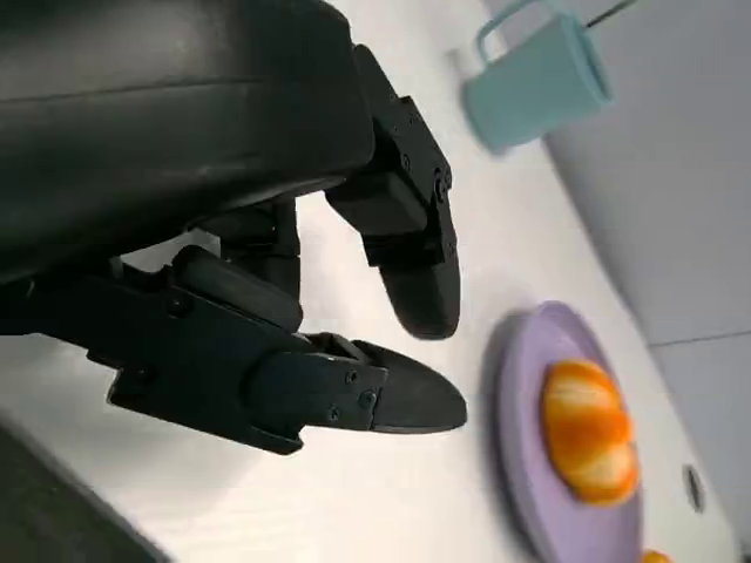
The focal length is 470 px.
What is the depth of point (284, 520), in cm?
17.2
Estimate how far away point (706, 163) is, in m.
0.468
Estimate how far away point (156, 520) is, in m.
0.142
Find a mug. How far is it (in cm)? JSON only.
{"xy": [548, 81], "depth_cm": 32.6}
